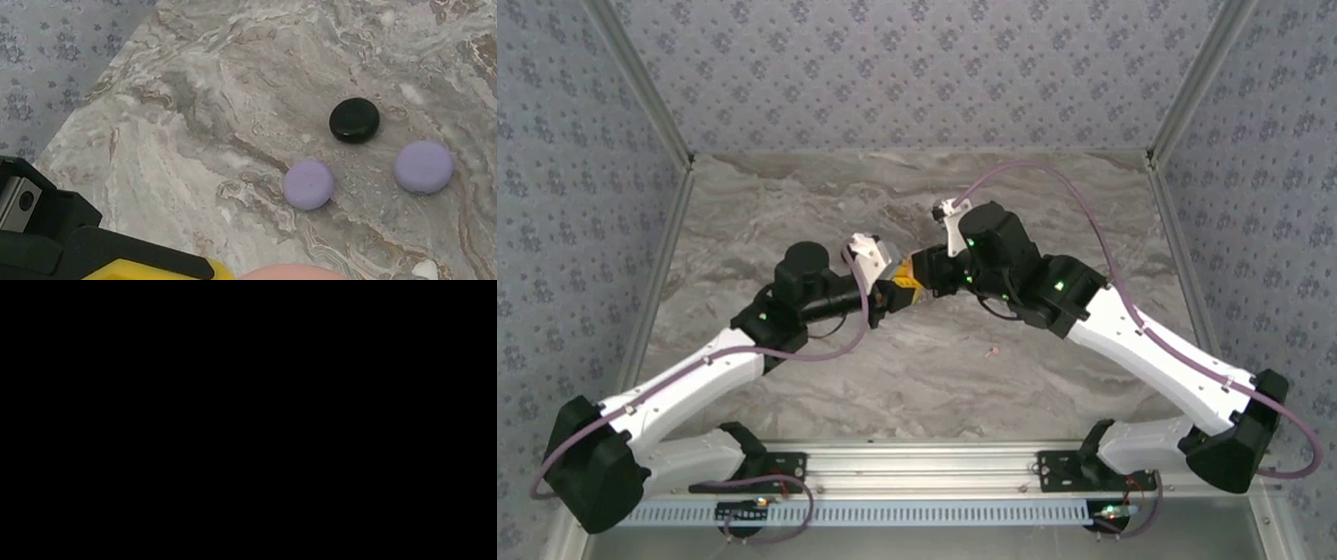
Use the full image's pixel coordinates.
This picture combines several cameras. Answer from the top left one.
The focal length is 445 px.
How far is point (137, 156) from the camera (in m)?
0.55
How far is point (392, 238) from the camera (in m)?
0.39
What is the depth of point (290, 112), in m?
0.49
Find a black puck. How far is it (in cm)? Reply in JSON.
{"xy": [354, 120], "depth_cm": 43.4}
